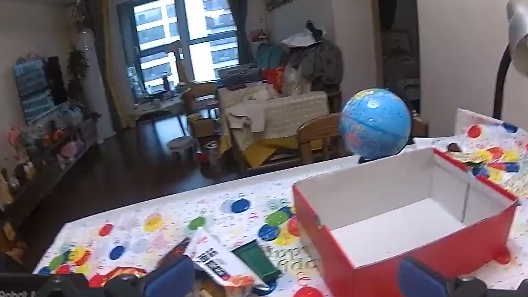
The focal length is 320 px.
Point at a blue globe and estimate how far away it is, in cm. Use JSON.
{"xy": [375, 122], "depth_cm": 54.2}
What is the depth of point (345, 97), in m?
2.31
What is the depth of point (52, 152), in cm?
272.2
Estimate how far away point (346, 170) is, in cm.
51.5
